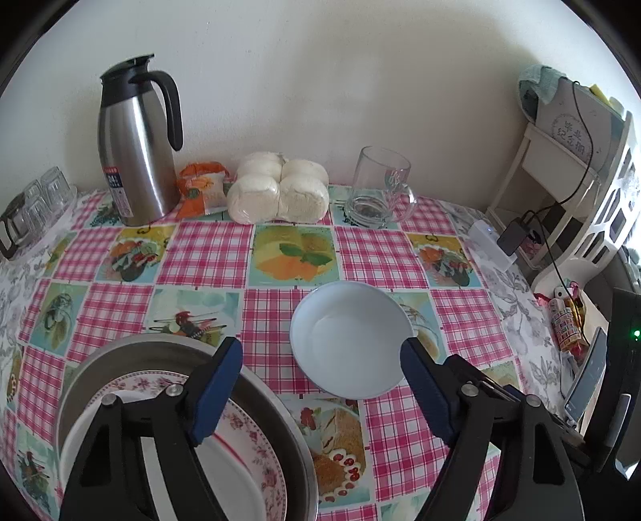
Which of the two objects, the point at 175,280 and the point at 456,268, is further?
the point at 456,268

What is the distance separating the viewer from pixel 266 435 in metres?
0.15

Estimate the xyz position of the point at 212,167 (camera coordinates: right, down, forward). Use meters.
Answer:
(-0.193, -0.194, 0.381)

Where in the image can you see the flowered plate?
(257, 437)

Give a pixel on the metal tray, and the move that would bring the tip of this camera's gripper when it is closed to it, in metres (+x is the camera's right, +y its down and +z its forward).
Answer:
(277, 405), offset (-0.031, 0.061, 0.032)

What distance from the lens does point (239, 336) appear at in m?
0.25

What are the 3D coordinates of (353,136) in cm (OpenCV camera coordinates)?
(6.6, -27.5, 42.8)

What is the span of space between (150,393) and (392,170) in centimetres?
37.6

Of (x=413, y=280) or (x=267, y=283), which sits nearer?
(x=267, y=283)

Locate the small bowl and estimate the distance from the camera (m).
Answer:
(347,340), 0.235 m

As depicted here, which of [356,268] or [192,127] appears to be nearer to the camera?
[356,268]

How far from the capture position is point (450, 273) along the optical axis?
350mm

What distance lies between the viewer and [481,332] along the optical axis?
0.29 meters

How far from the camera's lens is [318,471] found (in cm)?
17.1

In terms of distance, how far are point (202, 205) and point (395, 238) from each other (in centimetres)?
31.1

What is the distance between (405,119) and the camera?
39.8cm

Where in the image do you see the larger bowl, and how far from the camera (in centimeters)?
[224, 473], 13.7 centimeters

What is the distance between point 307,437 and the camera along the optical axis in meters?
0.19

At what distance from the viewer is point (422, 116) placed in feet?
1.28

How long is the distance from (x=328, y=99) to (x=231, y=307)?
391mm

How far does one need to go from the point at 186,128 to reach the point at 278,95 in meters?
0.19

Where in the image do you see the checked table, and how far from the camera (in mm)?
[200,257], 303 mm
